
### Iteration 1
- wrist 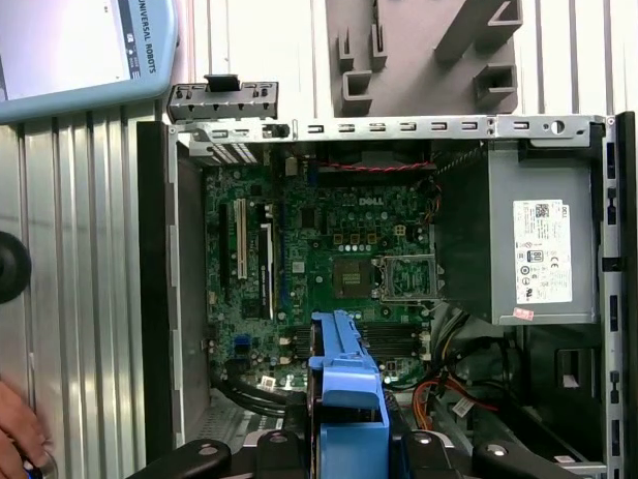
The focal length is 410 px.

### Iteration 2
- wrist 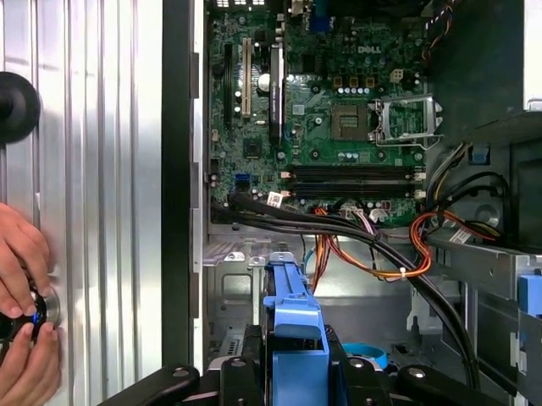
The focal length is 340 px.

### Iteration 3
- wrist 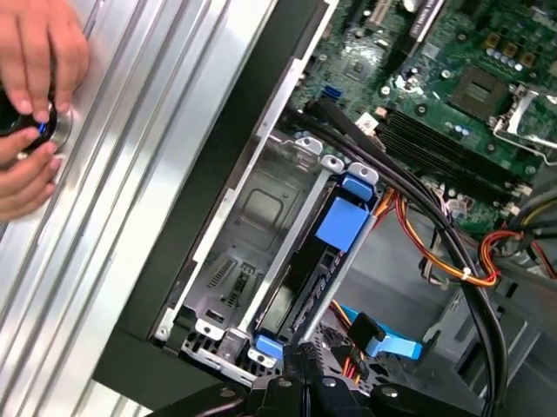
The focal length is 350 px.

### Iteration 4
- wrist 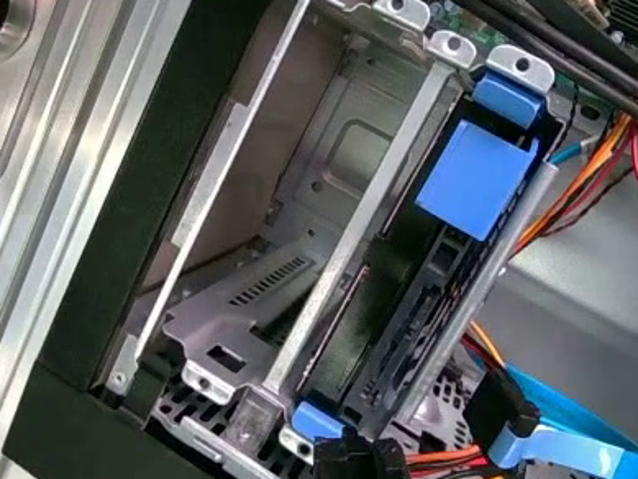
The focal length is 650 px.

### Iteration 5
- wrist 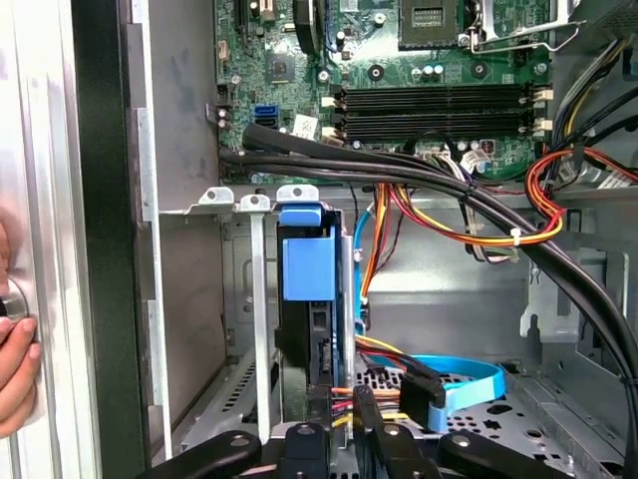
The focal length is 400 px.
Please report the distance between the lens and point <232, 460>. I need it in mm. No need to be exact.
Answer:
about 93mm
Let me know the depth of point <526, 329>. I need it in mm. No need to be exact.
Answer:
about 258mm
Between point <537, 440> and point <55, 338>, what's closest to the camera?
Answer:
point <537, 440>
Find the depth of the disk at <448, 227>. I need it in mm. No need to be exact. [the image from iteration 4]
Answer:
about 179mm
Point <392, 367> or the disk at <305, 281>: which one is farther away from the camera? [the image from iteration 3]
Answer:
point <392, 367>
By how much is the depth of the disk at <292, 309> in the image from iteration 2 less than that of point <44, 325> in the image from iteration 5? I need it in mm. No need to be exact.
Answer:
213mm
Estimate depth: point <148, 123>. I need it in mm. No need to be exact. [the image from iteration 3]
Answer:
about 353mm
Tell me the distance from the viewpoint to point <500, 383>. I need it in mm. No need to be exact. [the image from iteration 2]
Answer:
about 256mm
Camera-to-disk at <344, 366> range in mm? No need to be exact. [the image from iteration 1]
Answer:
about 139mm
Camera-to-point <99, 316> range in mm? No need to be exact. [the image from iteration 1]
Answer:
about 465mm
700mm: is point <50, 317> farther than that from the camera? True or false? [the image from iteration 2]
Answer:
false
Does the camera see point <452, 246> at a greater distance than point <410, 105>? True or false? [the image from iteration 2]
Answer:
false
